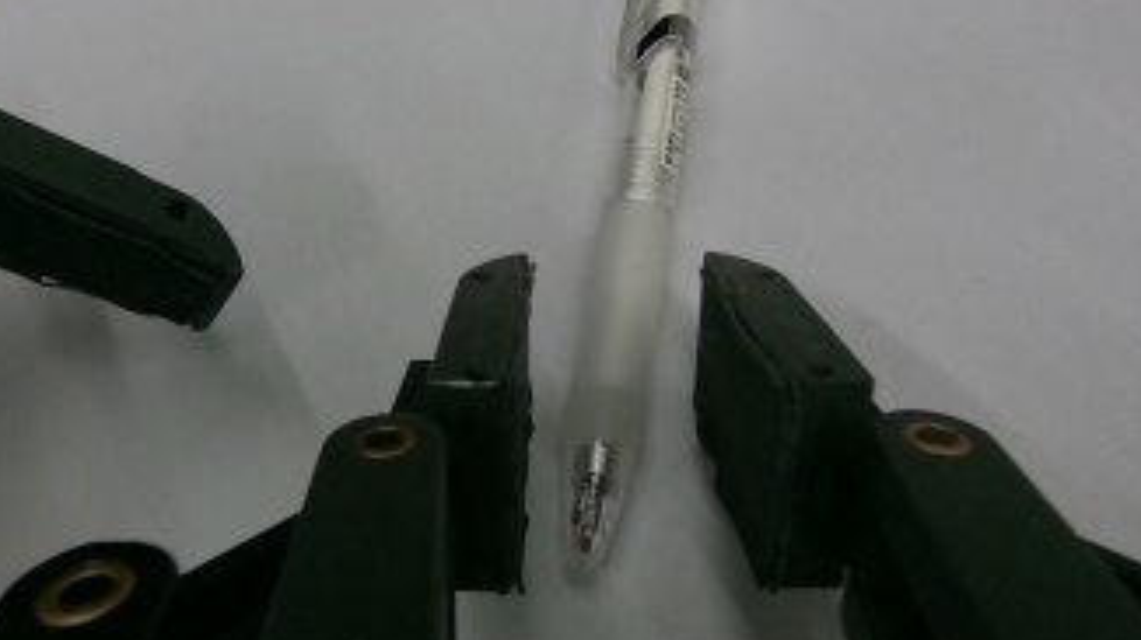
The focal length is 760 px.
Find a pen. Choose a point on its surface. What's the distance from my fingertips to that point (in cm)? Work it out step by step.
Where the fingertips would meet: at (611, 327), depth ~ 11.2 cm
Pen: at (645, 180), depth ~ 12.3 cm
Forward = object depth - fingertip depth = 12.3 - 11.2 = 1.1 cm
Right of the fingertips ~ 0.6 cm
Down from the fingertips ~ -2.3 cm
Distance = sqrt(forward**2 + right**2 + down**2) = sqrt(1.1**2 + 0.6**2 + (-2.3)**2) = 2.6 cm
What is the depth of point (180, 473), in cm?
11.9
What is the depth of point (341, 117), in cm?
15.6
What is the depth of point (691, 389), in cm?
11.2
